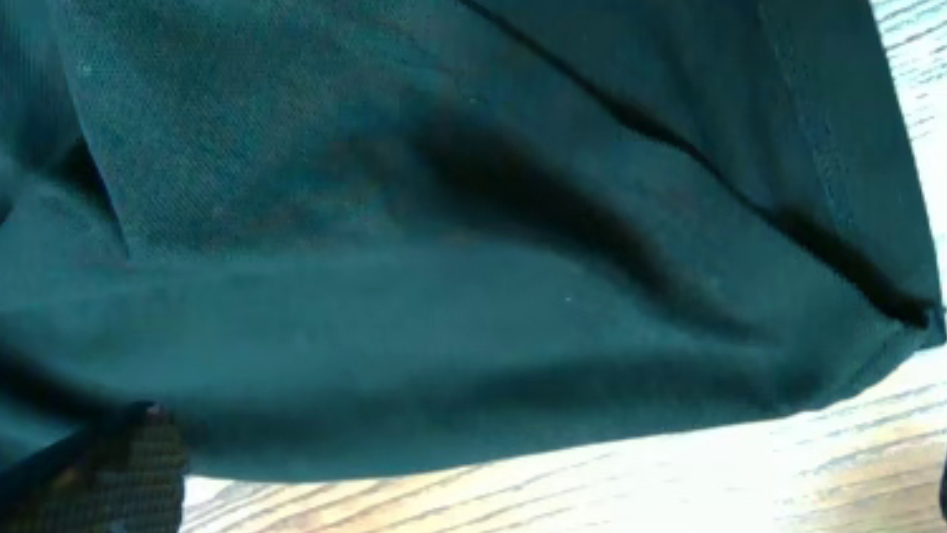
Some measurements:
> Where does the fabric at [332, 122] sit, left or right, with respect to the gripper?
left
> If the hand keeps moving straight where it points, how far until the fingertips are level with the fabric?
3.8 in
